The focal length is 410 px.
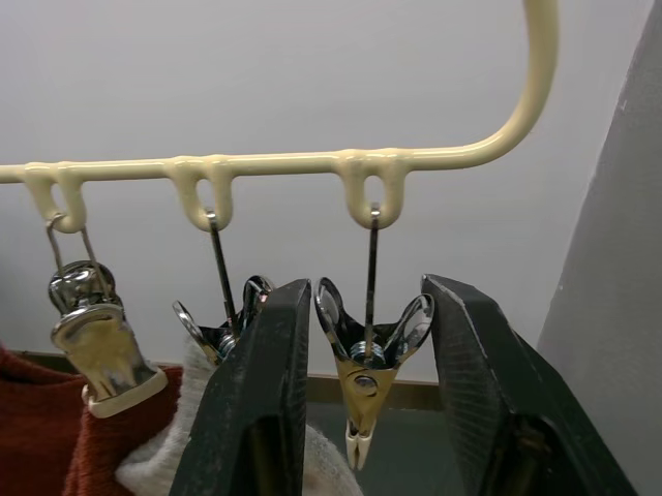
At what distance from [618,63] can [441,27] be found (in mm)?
277

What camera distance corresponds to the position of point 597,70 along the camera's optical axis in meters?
0.620

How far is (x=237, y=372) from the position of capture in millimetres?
68

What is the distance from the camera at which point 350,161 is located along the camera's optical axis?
113 millimetres

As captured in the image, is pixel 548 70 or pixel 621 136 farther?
pixel 621 136

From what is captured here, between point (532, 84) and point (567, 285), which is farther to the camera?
point (567, 285)

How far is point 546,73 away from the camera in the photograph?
0.100 meters

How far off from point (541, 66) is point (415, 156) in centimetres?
3.7

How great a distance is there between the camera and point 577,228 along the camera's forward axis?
2.374 ft

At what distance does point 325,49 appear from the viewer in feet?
2.123

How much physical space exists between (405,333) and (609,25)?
718 millimetres

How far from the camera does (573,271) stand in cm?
73.3

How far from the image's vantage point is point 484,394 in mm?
67

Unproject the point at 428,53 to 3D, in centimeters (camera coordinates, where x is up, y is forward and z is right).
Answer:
(30.4, 63.1, 15.4)

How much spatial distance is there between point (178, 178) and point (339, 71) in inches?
23.81

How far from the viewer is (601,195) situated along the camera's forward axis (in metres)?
0.667

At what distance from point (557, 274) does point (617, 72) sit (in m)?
0.356

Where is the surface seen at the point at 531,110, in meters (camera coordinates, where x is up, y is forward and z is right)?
(0.037, 0.107, 0.054)

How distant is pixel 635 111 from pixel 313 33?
50.3 centimetres

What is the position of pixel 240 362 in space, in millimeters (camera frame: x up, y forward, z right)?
(-20, 70, -16)
